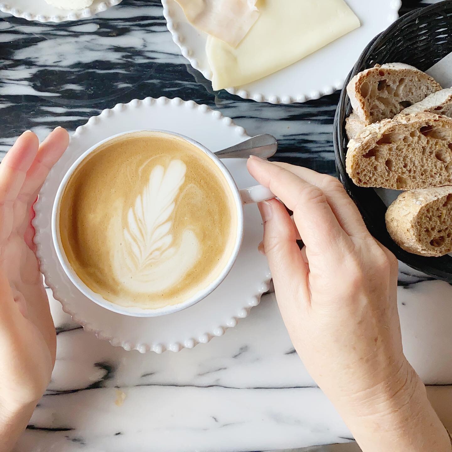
**Question:** I want to know how far the spot at 175,250 is from the white coffee cup at pixel 200,295. (in centimetres)
**Answer:** approximately 3.5 cm

**Question:** How far into the scene is the spot at 196,87, counting from the camera (centimetres)?
**Answer:** approximately 48.1 cm

**Question:** Could you estimate how far the metal spoon at pixel 251,148 is from the camera (centimetres)?
**Answer:** approximately 44.0 cm

**Question:** Give me the depth of the white saucer at pixel 207,309. (in centimetres)
**Answer:** approximately 43.8 cm

